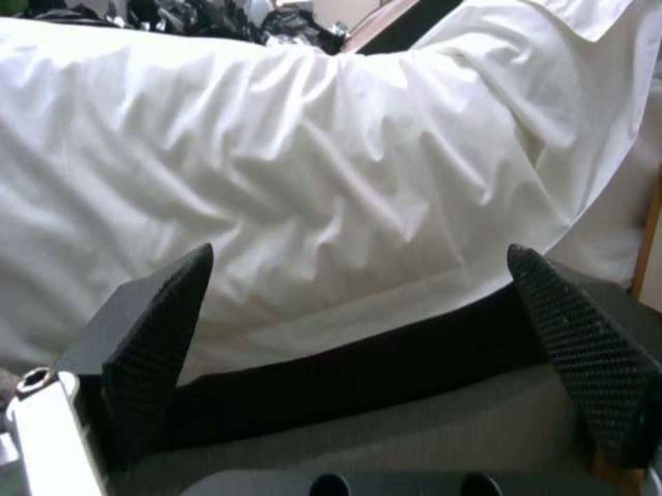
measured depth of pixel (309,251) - 33.3 centimeters.
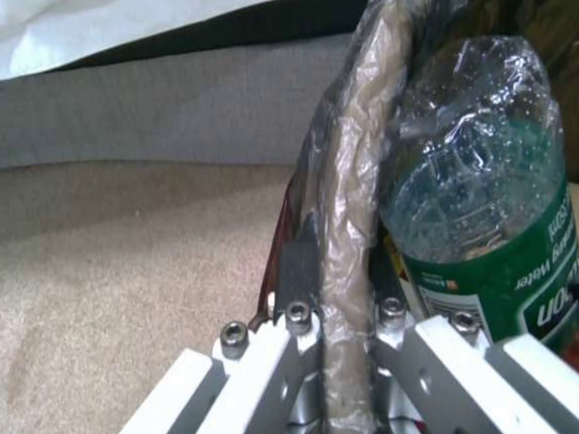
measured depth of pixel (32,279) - 46.0 centimeters.
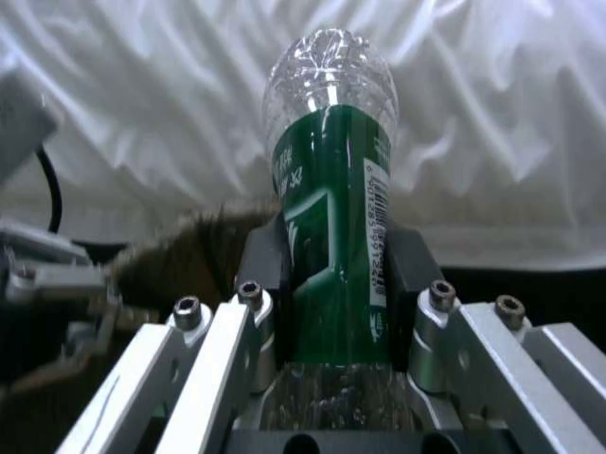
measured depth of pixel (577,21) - 28.6 centimeters.
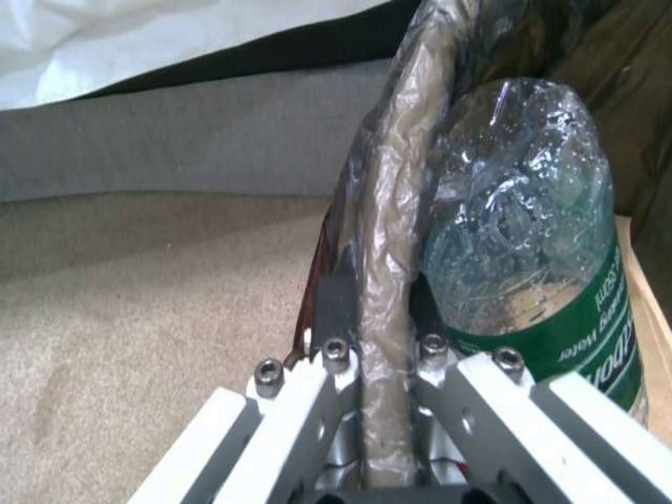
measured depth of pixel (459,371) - 8.8 centimeters.
